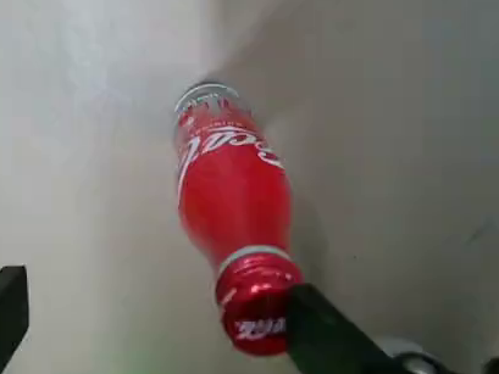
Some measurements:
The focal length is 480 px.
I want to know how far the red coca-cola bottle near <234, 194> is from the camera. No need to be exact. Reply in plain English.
The red coca-cola bottle near <234, 194> is at a depth of 19 cm.
